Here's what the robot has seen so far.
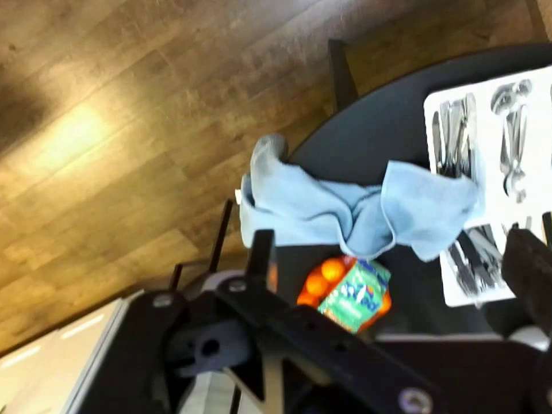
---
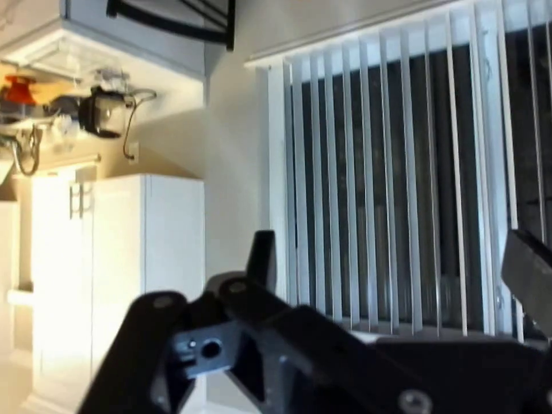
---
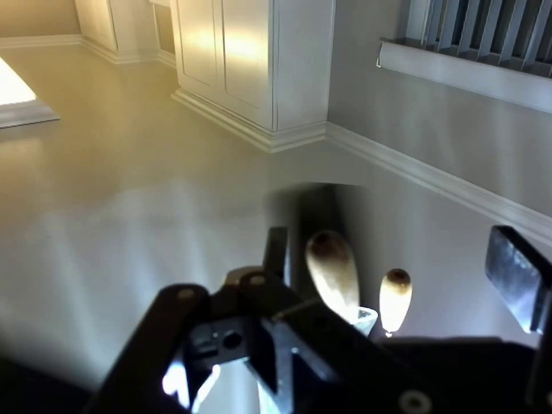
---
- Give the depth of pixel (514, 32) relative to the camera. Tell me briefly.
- From the viewpoint of this photo, pixel (514, 32) is 1.249m away.
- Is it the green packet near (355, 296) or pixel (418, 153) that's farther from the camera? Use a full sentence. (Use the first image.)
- Of the green packet near (355, 296) and pixel (418, 153), the one sitting further away is the green packet near (355, 296).
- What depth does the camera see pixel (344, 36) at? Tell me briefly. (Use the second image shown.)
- The distance from the camera to pixel (344, 36) is 1.376m.
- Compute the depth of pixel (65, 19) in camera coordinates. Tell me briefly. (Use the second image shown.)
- The z-distance from the camera to pixel (65, 19) is 1.262m.
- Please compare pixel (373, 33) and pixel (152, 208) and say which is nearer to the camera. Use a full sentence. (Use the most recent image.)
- Comparing pixel (373, 33) and pixel (152, 208), the smaller distance from the camera belongs to pixel (152, 208).
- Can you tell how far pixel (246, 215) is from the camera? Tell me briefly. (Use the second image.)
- The estimated depth of pixel (246, 215) from the camera is 1.624m.
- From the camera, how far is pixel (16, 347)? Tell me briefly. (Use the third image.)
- In camera coordinates, pixel (16, 347) has a depth of 0.820m.
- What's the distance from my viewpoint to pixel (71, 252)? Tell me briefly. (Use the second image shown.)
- In camera coordinates, pixel (71, 252) has a depth of 1.862m.
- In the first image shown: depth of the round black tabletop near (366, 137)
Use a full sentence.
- The round black tabletop near (366, 137) has a depth from the camera of 0.624m.
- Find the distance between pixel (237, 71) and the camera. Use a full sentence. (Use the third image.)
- Seen from the camera, pixel (237, 71) lies at a depth of 1.735m.
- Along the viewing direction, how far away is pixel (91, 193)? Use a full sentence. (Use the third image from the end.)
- Seen from the camera, pixel (91, 193) lies at a depth of 1.641m.
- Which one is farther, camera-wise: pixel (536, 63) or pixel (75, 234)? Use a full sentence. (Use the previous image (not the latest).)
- Of the pair pixel (536, 63) and pixel (75, 234), the one farther out is pixel (75, 234).
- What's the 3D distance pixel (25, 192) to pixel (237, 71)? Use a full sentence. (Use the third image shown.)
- The actual distance between pixel (25, 192) and pixel (237, 71) is close to 0.874m.
